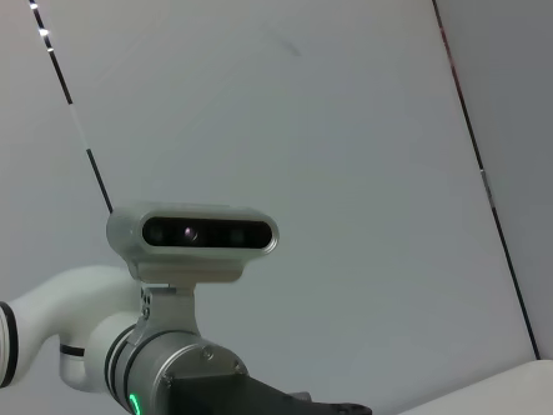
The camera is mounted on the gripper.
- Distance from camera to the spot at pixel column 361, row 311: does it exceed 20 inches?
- Yes.
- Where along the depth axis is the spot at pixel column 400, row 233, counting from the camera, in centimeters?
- About 83.8 centimeters.
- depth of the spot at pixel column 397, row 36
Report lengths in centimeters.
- About 81.7 centimeters.
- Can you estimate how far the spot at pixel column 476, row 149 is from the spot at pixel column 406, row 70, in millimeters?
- About 120 millimeters.
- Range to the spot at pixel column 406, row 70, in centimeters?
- About 82.3 centimeters.
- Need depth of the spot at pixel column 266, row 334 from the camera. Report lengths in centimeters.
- About 81.2 centimeters.
